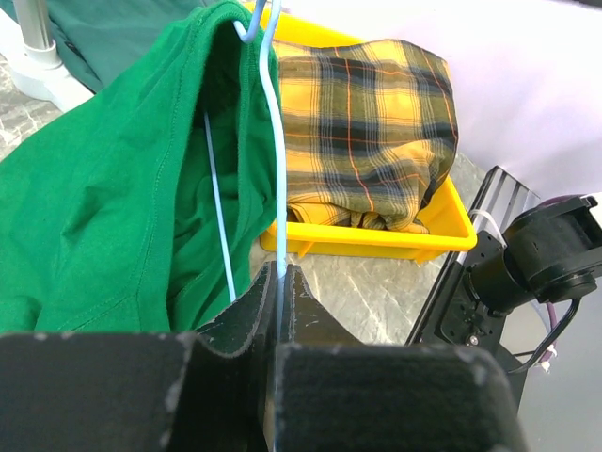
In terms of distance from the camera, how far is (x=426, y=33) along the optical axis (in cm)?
58.3

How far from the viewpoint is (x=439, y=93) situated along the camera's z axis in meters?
0.495

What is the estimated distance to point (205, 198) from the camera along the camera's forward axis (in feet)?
0.885

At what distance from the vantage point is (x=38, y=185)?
28.5 centimetres

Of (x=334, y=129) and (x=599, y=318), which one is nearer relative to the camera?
(x=334, y=129)

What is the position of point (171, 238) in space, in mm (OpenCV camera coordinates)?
(-81, 6, 231)

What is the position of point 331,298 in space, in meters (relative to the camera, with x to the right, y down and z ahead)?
(0.032, 0.070, 0.370)

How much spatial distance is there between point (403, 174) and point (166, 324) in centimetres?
27.1

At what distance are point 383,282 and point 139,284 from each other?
26.2 centimetres

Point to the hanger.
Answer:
(279, 169)

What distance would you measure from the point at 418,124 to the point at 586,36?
0.857 ft

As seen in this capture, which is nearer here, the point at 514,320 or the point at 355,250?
the point at 355,250

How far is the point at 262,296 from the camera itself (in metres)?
0.106

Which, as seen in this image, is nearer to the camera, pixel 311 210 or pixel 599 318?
pixel 311 210

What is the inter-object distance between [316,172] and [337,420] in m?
0.375

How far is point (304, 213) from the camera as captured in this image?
346 mm

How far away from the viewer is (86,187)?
0.790ft

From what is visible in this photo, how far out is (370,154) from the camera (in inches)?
17.68
